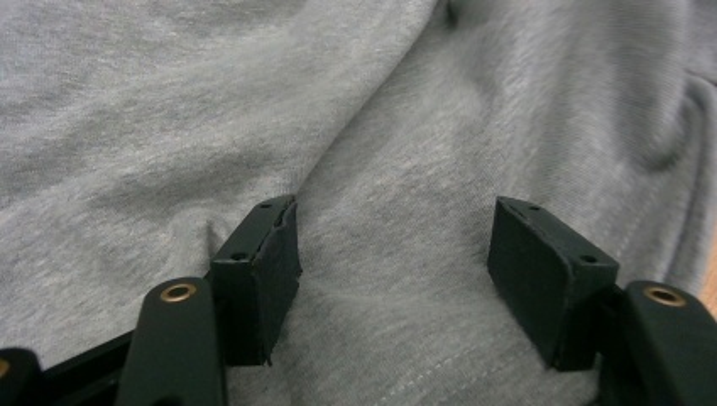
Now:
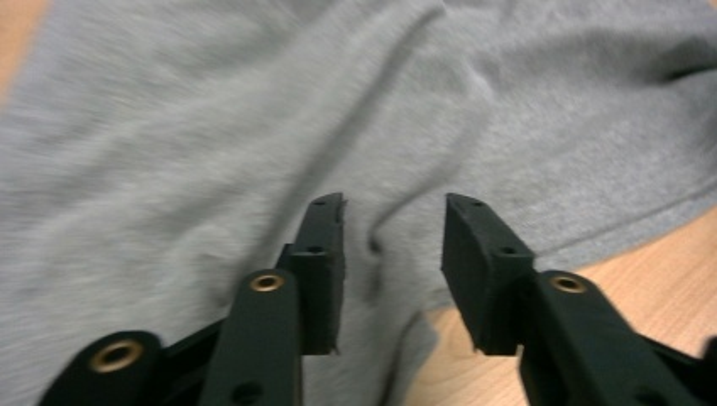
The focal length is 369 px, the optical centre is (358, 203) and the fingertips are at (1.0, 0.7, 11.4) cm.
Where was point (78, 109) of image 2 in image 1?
[49, 71]
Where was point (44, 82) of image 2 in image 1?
[7, 36]
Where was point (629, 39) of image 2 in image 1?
out of view
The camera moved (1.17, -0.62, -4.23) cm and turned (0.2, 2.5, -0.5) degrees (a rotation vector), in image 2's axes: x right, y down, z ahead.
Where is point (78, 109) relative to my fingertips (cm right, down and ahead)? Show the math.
Match in image 1: (49, 71)
Lens distortion: small
Corrected for the turn = (49, 71) rotated by (-0.2, -2.5, 0.5) degrees = (22, 64)
Shift in x = 22 - 78 = -56 px
Pixels from centre = 22 - 358 = -336 px
Depth = (focal length · move right - pixels from centre · move ahead) / shift = (369 · 1.17 - (-336) · (-4.23)) / (-56) = (431.73 - 1421.28) / (-56) = -989.55 / (-56) = 17.7 cm
Right of the camera ≈ -13.6 cm
Down from the camera ≈ -4.6 cm
From the fingertips = (right, down, depth) - fingertips = (-13.6, -4.6, 17.7) - (1.0, 0.7, 11.4) = (-14.6, -5.3, 6.3) cm
Between the fingers? no
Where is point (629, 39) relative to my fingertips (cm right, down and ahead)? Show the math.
Match in image 1: out of view, so can't triangulate
Depth ≈ 23.0 cm
Right of the camera ≈ 17.1 cm
Down from the camera ≈ -10.3 cm
From the fingertips = (right, down, depth) - fingertips = (17.1, -10.3, 23.0) - (1.0, 0.7, 11.4) = (16.1, -11.0, 11.6) cm
Between the fingers? no
